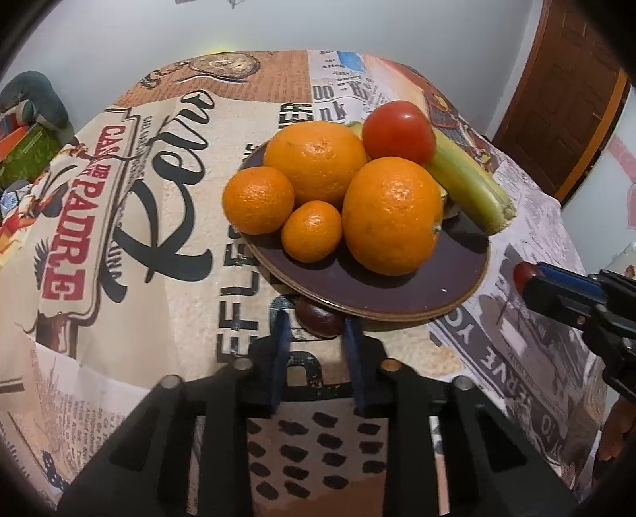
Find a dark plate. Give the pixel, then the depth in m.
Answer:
(397,290), 0.134 m

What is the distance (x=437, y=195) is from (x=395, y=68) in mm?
448

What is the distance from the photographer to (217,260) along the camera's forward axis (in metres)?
0.136

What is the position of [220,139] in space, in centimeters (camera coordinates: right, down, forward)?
(-9.8, -11.6, 21.0)

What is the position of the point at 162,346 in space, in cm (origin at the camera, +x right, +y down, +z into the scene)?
(-8.5, 4.9, 10.7)

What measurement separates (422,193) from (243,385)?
0.112 metres

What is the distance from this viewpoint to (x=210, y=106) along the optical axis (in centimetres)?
23.7

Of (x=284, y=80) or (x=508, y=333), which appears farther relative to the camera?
(x=284, y=80)

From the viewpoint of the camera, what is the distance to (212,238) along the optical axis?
0.144m

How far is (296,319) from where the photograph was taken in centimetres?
12.4

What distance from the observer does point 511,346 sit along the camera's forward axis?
0.122m

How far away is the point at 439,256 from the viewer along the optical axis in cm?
15.5

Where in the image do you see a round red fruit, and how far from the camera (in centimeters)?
[397,131], 11.9 centimeters

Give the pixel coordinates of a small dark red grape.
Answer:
(320,322)

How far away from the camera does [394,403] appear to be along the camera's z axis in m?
0.062

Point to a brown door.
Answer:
(564, 107)

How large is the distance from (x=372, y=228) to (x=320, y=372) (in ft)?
0.242

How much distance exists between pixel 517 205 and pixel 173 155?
366 millimetres

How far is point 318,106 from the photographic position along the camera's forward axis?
281 millimetres

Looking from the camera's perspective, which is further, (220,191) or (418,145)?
(220,191)
